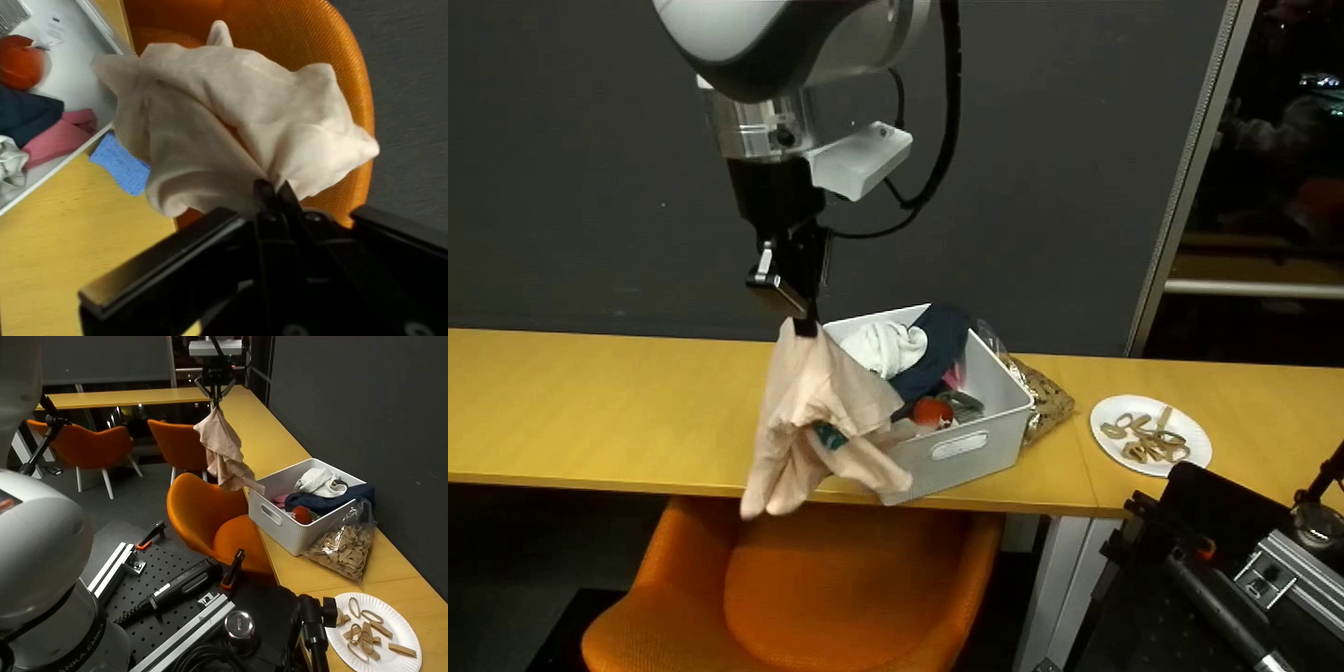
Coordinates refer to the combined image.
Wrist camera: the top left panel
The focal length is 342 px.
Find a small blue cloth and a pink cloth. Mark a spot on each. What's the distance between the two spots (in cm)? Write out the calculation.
Small blue cloth: pixel (122, 162), depth ~ 58.5 cm
Pink cloth: pixel (60, 138), depth ~ 54.6 cm
Offset across the image ~ 9.5 cm
Depth offset = 58.5 - 54.6 = 3.9 cm
Distance = sqrt(offset across the image**2 + depth offset**2) = sqrt(9.5**2 + 3.9**2) = 10.3 cm
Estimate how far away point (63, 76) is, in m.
0.551
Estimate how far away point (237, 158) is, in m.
0.169
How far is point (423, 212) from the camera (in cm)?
149.6
